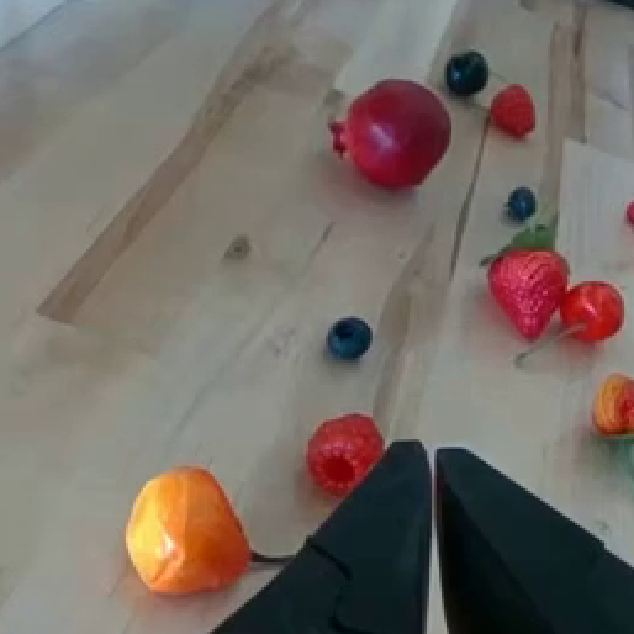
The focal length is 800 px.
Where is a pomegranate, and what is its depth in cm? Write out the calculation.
Location: (393, 134)
Endpoints: (360, 172), (429, 92)
Apparent size = √((429 - 360)² + (172 - 92)²) = 106 px
Real size ≈ 4.9 cm
Depth = focal length × real size / apparent size = 800 × 4.9 / 106 = 37.0 cm
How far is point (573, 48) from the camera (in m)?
0.55
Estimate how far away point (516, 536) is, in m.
0.08
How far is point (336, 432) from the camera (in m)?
0.26
